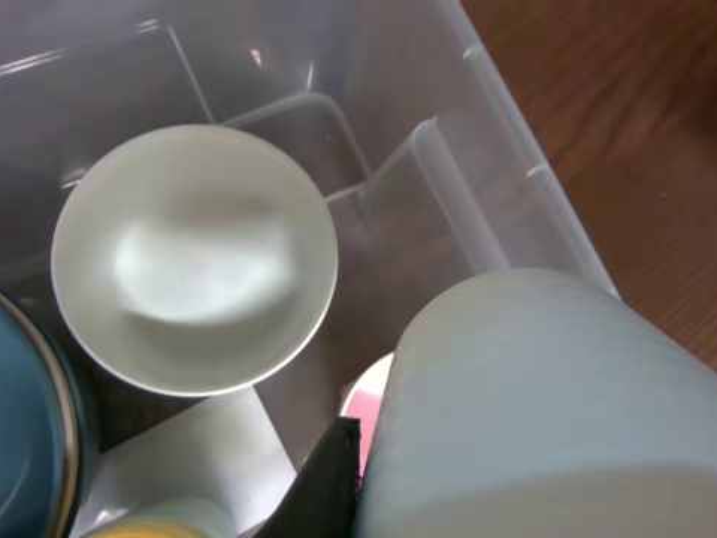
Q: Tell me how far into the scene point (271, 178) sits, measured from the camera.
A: approx. 23.6 cm
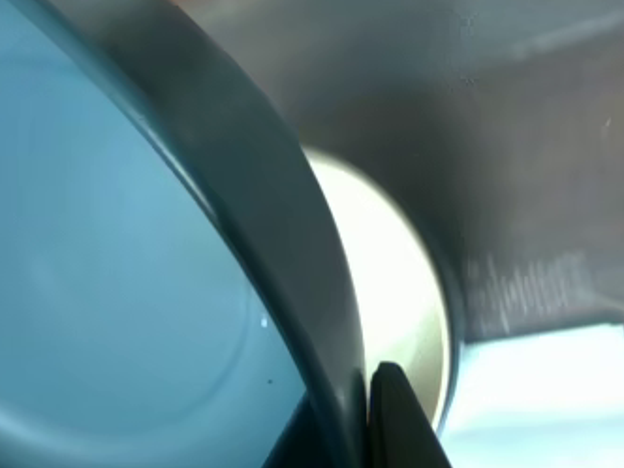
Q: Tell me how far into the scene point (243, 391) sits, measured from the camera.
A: approx. 14.0 cm
